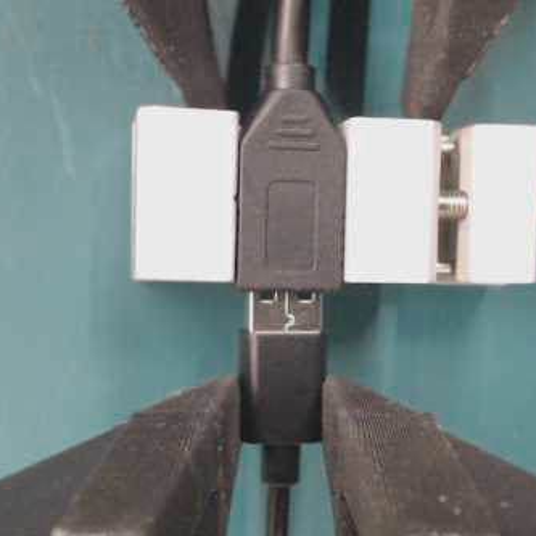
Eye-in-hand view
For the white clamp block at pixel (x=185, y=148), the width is 1.6 cm.
